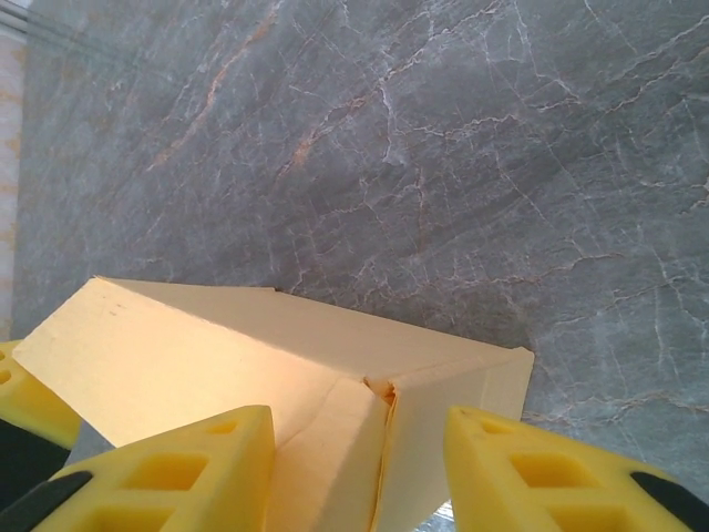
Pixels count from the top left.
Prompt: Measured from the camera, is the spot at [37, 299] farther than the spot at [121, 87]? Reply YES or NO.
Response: YES.

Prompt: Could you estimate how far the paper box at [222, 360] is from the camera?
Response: 4.6 in.

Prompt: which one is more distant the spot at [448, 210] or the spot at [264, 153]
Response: The spot at [264, 153].

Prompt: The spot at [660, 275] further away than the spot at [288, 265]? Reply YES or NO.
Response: NO.

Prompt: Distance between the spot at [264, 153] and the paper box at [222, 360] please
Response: 7.5 in.

